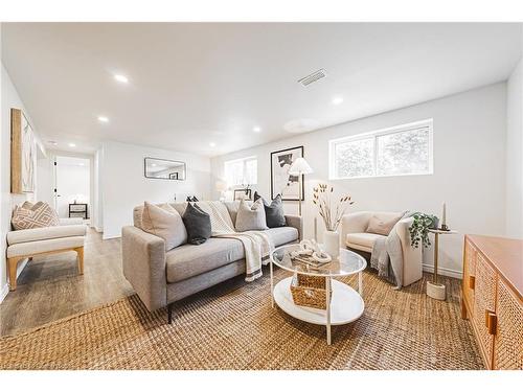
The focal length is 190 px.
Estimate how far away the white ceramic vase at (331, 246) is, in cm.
163.0
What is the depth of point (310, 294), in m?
1.43
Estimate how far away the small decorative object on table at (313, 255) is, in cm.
161.0
